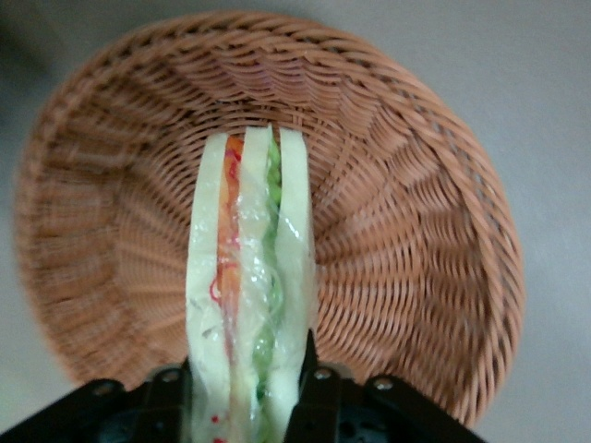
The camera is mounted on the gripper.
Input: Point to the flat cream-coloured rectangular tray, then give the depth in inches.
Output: Not in the image
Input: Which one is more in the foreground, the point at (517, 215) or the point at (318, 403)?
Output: point at (318, 403)
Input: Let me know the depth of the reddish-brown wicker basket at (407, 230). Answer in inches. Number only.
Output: 8.4
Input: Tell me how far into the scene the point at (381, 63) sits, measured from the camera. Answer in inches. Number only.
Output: 6.1
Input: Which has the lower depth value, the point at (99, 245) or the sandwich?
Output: sandwich
